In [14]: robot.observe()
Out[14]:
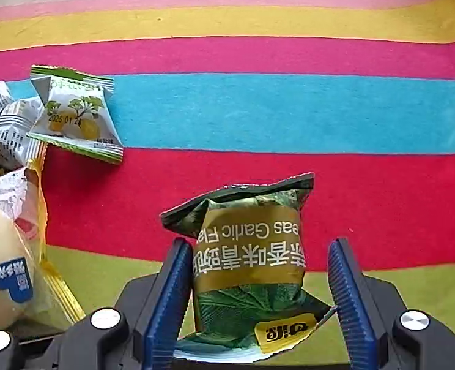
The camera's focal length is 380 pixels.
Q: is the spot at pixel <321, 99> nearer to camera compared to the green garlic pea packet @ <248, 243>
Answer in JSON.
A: {"result": false}
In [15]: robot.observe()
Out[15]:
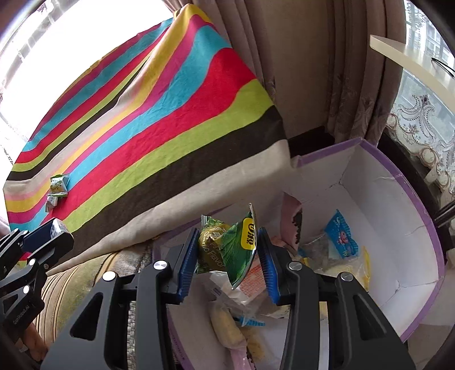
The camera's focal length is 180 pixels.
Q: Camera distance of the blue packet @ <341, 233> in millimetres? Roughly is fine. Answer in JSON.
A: {"result_mm": 199}
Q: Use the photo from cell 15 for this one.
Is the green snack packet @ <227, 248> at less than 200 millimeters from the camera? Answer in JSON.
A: {"result": true}
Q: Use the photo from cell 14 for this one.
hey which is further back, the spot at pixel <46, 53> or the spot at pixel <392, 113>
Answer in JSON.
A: {"result": "spot at pixel <46, 53>"}
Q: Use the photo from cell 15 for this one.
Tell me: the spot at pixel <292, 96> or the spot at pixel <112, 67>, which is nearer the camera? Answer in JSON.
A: {"result": "spot at pixel <112, 67>"}
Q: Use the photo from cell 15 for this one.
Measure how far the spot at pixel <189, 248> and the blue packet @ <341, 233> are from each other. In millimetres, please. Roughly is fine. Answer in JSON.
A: {"result_mm": 207}
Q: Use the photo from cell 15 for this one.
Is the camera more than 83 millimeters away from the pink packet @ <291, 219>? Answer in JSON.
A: {"result": true}
